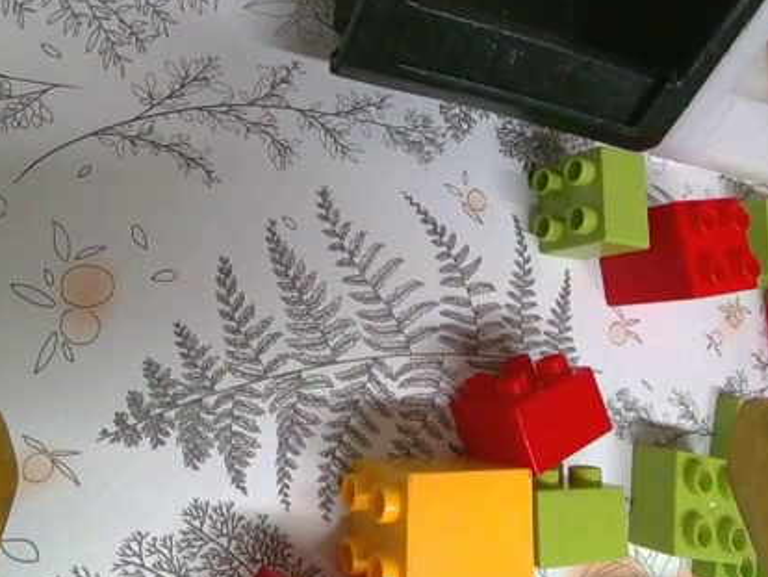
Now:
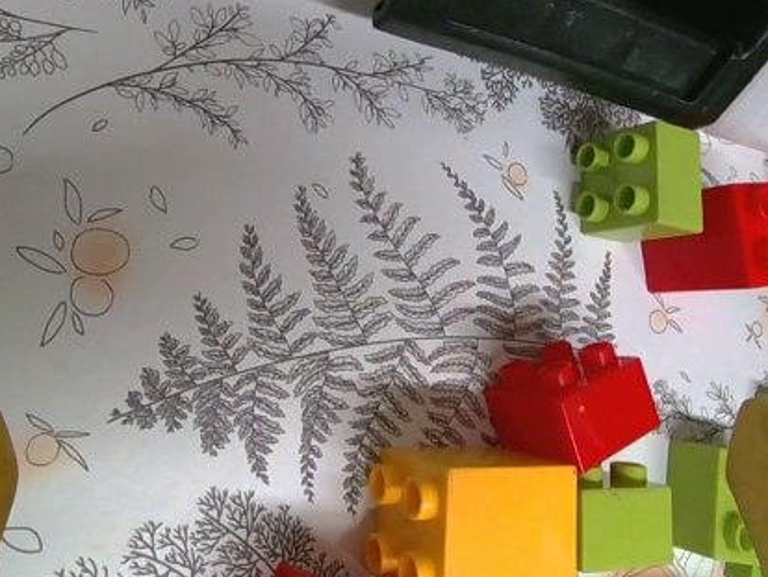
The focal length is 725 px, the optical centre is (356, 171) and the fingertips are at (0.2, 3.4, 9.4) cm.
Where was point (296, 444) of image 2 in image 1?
[273, 457]
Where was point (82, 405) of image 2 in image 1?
[73, 426]
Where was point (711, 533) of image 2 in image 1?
[671, 531]
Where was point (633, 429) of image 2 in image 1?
[586, 434]
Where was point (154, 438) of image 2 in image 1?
[140, 455]
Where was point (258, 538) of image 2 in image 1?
[239, 546]
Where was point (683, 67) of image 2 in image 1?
[623, 96]
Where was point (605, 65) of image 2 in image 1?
[549, 98]
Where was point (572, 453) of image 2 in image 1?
[527, 458]
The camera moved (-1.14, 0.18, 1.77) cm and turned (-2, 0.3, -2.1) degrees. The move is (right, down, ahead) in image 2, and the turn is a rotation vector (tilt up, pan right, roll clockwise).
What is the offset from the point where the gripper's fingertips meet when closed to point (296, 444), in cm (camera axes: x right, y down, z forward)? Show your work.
Match in image 1: (273, 457)
Lens distortion: small
Corrected for the turn = (273, 457) rotated by (2, -0.3, 2.1) degrees = (260, 425)
Disparity in x = 260 − 296 = -36 px
Pixels from centre = 260 − 356 = -96 px
Depth = (focal length × move right − pixels from centre × move ahead) / disparity = (725 × (-1.14) − (-96) × 1.77) / (-36) = (-826.5 − (-169.92)) / (-36) = -656.58 / (-36) = 18.2 cm
Right of the camera = (x − centre x) × depth / focal length = (296 − 356) × 18.2 / 725 = -1.5 cm
Down from the camera = (y − centre y) × depth / focal length = (444 − 171) × 18.2 / 725 = 6.9 cm
From the fingertips = (right, down, depth) − fingertips = (-1.5, 6.9, 18.2) − (0.2, 3.4, 9.4) = (-1.7, 3.5, 8.8) cm
If I closed now, would that point be between the fingertips? no
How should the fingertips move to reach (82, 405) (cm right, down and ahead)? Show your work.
Match in image 1: (73, 426)
Lens distortion: small
Corrected for the turn = (73, 426) rotated by (2, -0.3, 2.1) degrees = (63, 388)
Disparity in x = 63 − 82 = -19 px
Pixels from centre = 63 − 356 = -293 px
Depth = (focal length × move right − pixels from centre × move ahead) / disparity = (725 × (-1.14) − (-293) × 1.77) / (-19) = (-826.5 − (-518.61)) / (-19) = -307.89 / (-19) = 16.2 cm
Right of the camera = (x − centre x) × depth / focal length = (82 − 356) × 16.2 / 725 = -6.1 cm
Down from the camera = (y − centre y) × depth / focal length = (405 − 171) × 16.2 / 725 = 5.2 cm
From the fingertips = (right, down, depth) − fingertips = (-6.1, 5.2, 16.2) − (0.2, 3.4, 9.4) = (-6.3, 1.8, 6.8) cm
If I closed now, would that point be between the fingertips? no
